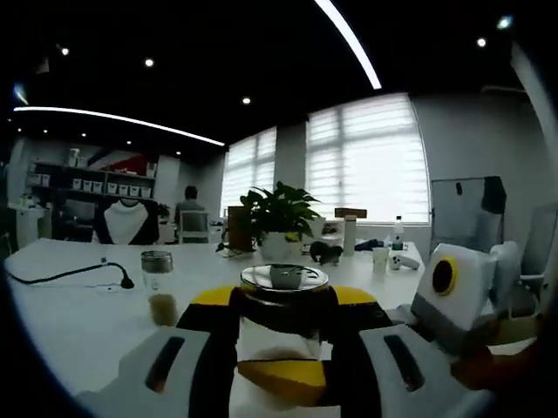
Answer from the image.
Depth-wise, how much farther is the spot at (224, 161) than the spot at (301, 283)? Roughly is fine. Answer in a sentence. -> The distance from the camera to the spot at (224, 161) exceeds that to the spot at (301, 283) by 413 cm.
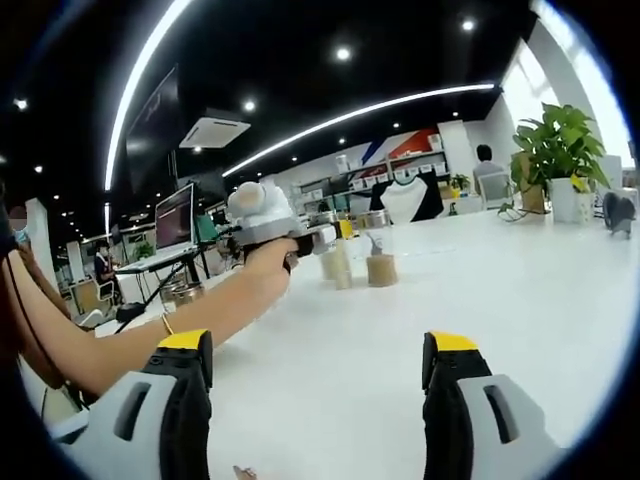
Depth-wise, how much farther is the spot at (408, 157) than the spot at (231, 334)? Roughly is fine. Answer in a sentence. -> The distance from the camera to the spot at (408, 157) exceeds that to the spot at (231, 334) by 420 cm.
